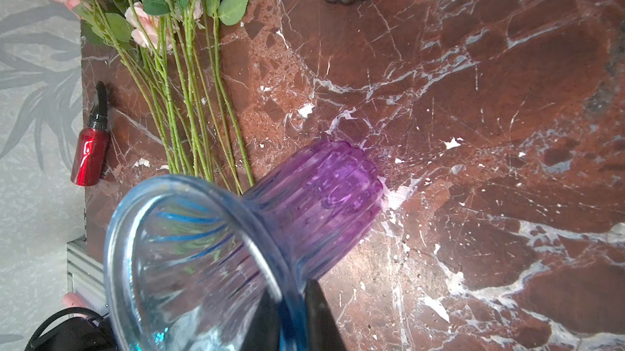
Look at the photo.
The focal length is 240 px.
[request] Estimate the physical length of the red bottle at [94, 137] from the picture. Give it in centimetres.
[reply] Taking its longest dimension, the red bottle at [94, 137] measures about 19.8 centimeters.
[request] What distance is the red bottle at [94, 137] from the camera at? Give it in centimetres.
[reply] The range from the camera to the red bottle at [94, 137] is 47.3 centimeters.
